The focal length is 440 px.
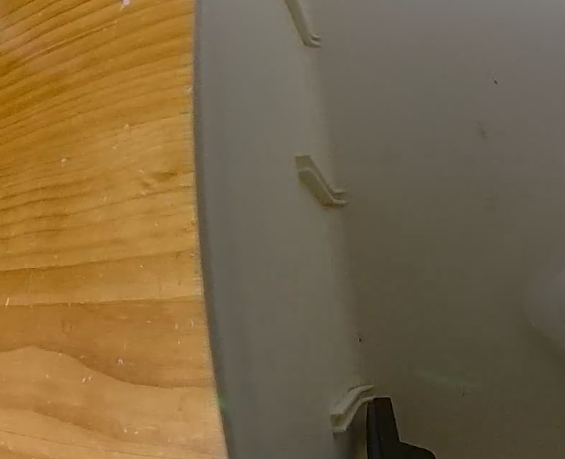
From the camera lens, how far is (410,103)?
0.190 metres

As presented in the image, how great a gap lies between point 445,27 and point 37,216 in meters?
0.243

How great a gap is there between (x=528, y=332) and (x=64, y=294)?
22.5cm

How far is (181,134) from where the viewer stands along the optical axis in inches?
8.48

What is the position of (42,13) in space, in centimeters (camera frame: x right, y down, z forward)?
(-18.9, -17.2, 27.4)

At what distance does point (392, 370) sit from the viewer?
16.0 centimetres

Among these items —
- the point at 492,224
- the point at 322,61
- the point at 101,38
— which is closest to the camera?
the point at 492,224

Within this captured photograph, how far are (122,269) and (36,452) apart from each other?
124 mm

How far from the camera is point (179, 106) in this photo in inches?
8.62

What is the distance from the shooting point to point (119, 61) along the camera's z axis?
238 millimetres

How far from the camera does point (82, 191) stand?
224mm

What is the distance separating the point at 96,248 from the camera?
21.5 cm

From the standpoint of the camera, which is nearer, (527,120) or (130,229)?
(527,120)

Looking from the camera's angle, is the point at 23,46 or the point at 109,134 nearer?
the point at 109,134

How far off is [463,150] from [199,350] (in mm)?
146

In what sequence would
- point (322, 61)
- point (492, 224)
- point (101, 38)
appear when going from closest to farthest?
point (492, 224)
point (322, 61)
point (101, 38)

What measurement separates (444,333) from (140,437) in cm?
15.1

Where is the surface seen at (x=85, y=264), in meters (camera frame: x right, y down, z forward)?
(-0.104, 0.015, 0.215)

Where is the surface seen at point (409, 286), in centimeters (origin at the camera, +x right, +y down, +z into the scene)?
(5.1, 2.2, 17.0)

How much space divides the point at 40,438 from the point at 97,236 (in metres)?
0.121

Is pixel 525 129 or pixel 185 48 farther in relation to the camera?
pixel 185 48

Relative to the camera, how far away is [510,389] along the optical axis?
147 mm

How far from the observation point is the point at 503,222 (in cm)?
16.7
